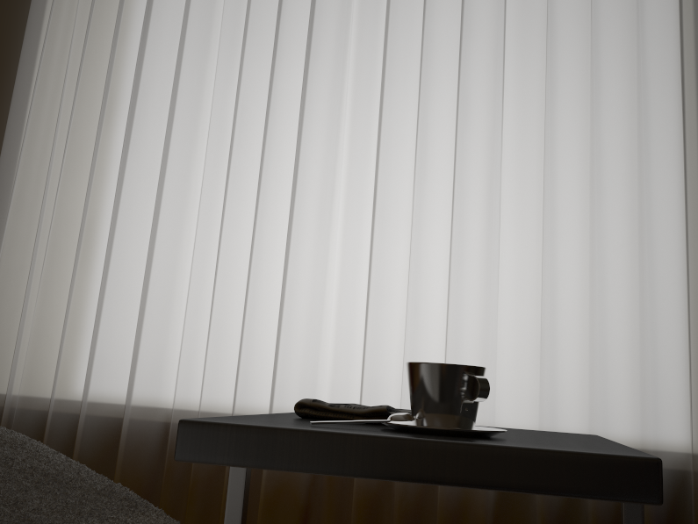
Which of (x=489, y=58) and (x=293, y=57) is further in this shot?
(x=293, y=57)

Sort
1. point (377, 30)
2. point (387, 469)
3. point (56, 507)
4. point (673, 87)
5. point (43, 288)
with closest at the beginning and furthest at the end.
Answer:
point (56, 507) → point (387, 469) → point (673, 87) → point (377, 30) → point (43, 288)

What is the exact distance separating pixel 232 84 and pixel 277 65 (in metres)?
0.16

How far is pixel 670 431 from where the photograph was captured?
172 cm

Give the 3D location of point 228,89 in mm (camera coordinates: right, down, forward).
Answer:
(-353, -507, 2247)

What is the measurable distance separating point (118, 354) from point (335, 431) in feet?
5.02

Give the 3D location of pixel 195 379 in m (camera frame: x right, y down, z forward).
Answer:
(-0.41, 0.31, 2.13)

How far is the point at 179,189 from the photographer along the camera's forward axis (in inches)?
87.4

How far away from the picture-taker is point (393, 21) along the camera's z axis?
209cm

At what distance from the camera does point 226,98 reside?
2.24 metres

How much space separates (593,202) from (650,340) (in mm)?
338

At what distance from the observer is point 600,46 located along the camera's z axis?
6.19 feet

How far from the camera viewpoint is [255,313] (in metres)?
2.07

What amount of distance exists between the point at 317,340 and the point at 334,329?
0.05m

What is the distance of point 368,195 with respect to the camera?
206 cm

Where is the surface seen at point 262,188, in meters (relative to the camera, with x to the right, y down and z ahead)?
(-0.24, -0.20, 2.12)

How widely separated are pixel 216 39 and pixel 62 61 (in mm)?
553

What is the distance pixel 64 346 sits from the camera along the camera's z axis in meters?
2.24

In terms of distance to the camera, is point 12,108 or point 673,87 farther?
point 12,108

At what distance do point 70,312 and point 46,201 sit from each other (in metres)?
0.38

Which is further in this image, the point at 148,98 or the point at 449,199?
the point at 148,98

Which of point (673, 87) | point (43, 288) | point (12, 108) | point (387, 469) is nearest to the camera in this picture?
point (387, 469)

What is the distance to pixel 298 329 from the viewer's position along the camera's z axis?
203cm
